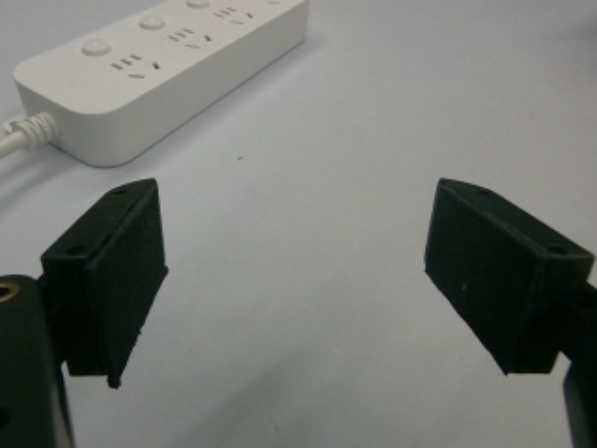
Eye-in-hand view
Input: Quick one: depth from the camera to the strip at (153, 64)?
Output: About 206 millimetres from the camera.
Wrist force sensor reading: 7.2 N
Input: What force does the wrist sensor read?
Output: The wrist force sensor reads 7.2 N.
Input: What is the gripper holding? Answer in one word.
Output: Nothing
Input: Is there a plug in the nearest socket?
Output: No, the nearest socket is empty.
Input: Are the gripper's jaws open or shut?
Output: The gripper's jaws are open.
